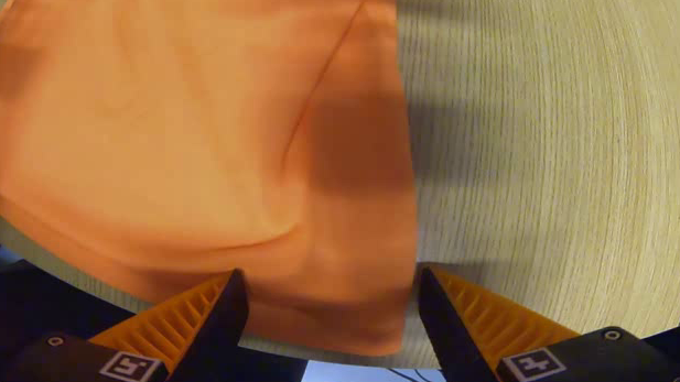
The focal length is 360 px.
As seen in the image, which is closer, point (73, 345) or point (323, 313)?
point (73, 345)

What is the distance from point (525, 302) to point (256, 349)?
0.404ft

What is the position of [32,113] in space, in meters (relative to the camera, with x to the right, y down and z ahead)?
(-0.171, -0.039, 0.137)

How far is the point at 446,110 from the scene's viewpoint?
0.476ft

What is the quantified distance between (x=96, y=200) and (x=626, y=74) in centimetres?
29.4

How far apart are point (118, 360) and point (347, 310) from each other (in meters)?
0.092

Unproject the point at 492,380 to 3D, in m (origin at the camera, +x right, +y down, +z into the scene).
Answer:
(0.042, 0.062, 0.079)

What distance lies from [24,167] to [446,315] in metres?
0.215

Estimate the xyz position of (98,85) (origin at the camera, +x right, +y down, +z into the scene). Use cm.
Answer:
(-12.1, -5.5, 14.0)

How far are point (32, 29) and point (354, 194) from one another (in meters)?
0.233

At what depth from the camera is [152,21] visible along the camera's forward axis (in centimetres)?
14.2

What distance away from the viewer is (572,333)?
9.0 centimetres

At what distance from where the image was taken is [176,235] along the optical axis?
0.456ft

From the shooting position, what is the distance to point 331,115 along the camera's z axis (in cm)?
14.3

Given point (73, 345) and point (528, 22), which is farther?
point (528, 22)

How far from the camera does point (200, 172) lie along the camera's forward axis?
139 mm

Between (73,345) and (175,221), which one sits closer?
(73,345)

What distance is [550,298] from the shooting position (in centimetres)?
13.8

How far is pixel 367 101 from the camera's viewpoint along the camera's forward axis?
0.143 m

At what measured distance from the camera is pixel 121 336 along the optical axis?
0.091m

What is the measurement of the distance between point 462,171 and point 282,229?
78 millimetres
